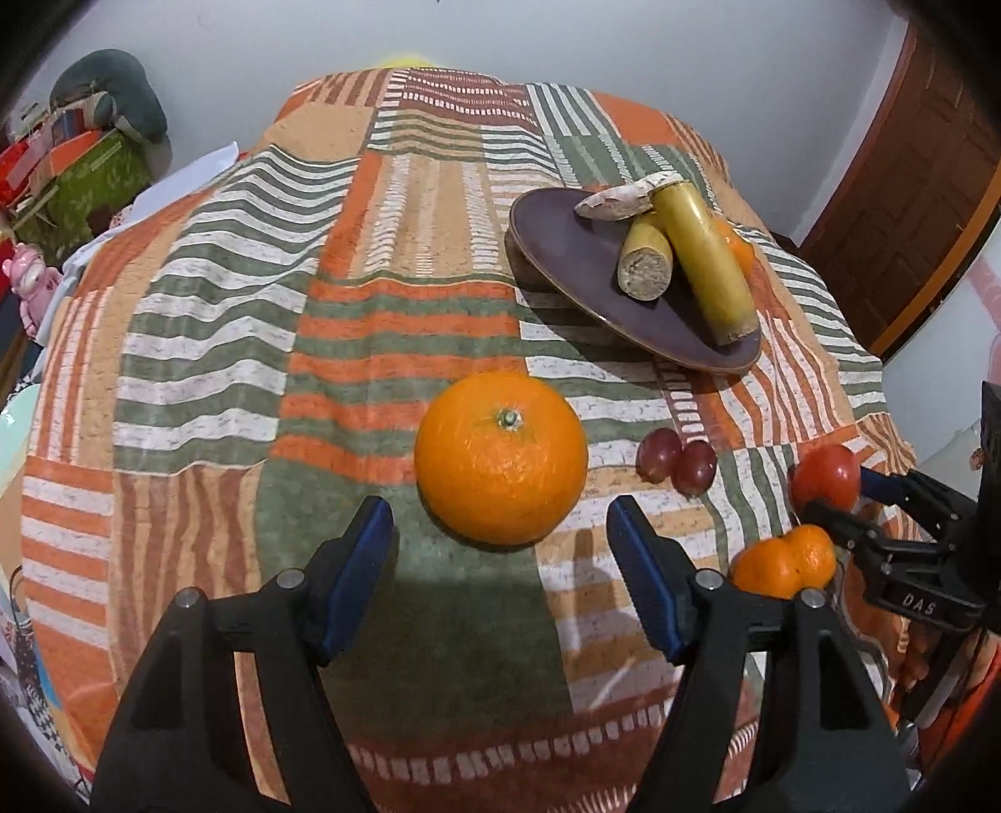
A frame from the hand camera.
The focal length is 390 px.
Give your best guess for how wide the large orange is. In cm, please. A rough figure will do. Leave out the unit. -> 6
Tell which is farther away: the pale tuber or the patterned cloth. -> pale tuber
The pale tuber near (614, 201) is how far from the large orange near (501, 457)? In cm, please. A rough figure will do. Leave out the unit. -> 21
